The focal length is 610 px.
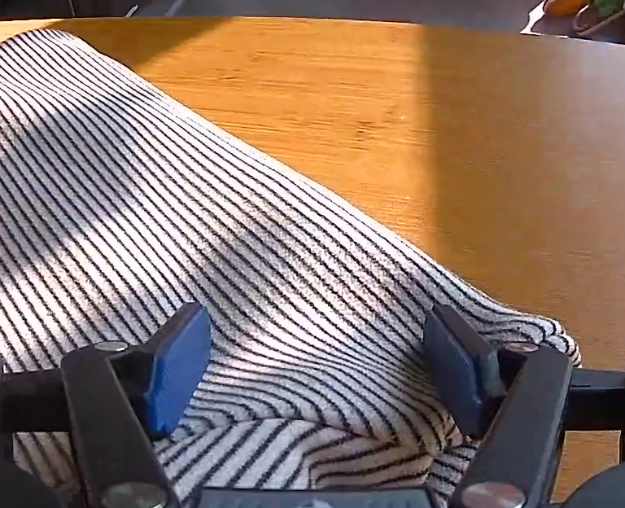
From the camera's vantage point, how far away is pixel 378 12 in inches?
62.20

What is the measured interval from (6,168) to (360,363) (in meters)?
0.154

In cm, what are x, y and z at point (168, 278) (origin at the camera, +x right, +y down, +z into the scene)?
(-3.8, 0.7, 16.1)

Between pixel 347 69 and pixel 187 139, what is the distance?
14.1cm

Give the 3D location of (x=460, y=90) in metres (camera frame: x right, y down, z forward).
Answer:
(0.072, -0.079, 0.284)

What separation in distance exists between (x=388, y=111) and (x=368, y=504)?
239mm

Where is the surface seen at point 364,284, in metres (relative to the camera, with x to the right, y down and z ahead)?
(0.013, 0.008, 0.154)

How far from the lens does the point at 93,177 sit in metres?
0.197

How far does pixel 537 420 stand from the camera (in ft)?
0.235

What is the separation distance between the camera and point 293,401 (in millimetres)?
126

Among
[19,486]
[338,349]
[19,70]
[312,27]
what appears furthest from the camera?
[312,27]

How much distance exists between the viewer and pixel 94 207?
0.189m

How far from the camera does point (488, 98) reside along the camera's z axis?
0.278m

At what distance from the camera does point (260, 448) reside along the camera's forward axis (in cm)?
11.4

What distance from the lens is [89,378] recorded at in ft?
0.277

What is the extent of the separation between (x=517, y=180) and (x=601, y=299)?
0.217 ft

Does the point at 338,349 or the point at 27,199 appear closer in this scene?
the point at 338,349

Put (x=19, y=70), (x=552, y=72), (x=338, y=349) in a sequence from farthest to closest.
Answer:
(x=552, y=72), (x=19, y=70), (x=338, y=349)

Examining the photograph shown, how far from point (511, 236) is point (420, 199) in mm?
39

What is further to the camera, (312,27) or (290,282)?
(312,27)

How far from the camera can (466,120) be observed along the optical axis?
265 millimetres

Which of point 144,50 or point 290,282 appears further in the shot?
point 144,50

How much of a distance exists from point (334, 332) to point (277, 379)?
0.068 feet
